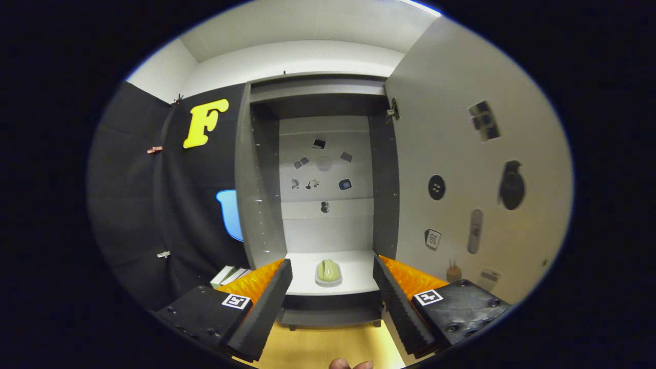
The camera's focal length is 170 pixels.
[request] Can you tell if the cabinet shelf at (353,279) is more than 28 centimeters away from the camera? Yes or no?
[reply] Yes
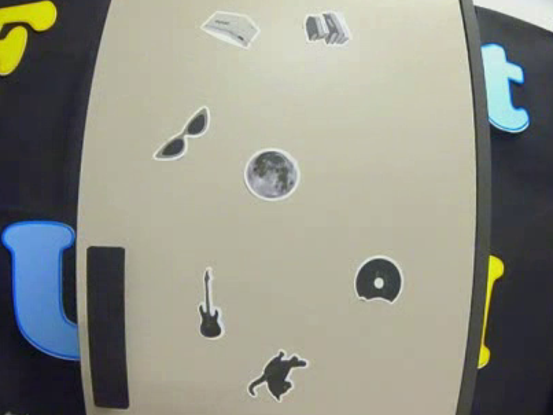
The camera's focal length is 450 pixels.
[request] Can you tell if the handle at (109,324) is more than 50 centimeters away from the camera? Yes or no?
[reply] No
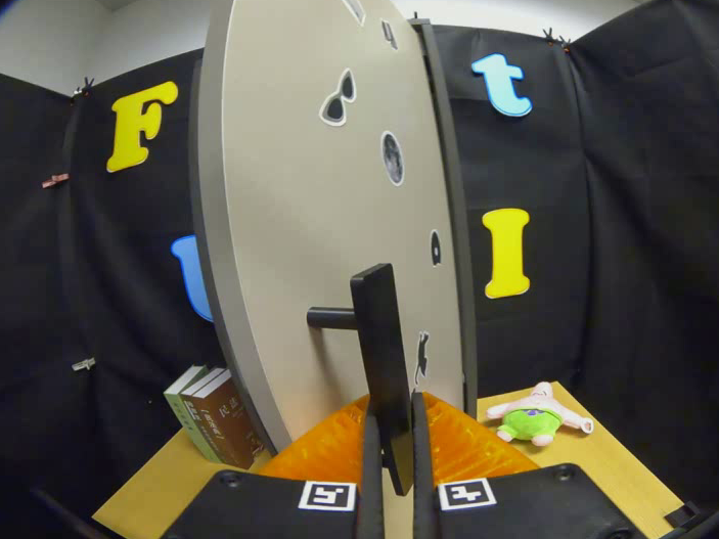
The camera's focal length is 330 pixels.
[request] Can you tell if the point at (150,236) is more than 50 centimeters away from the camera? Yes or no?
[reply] Yes
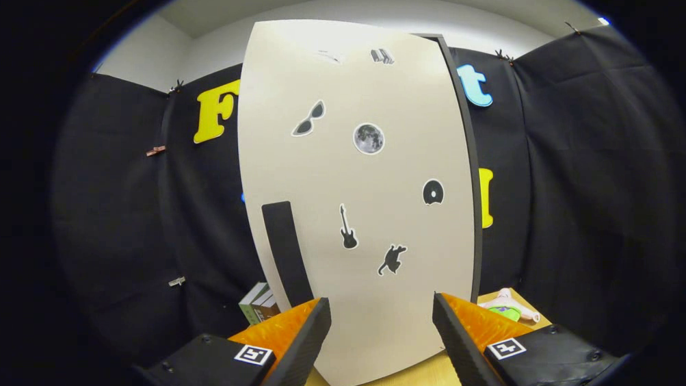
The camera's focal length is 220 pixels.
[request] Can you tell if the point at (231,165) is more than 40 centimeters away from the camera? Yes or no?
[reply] Yes
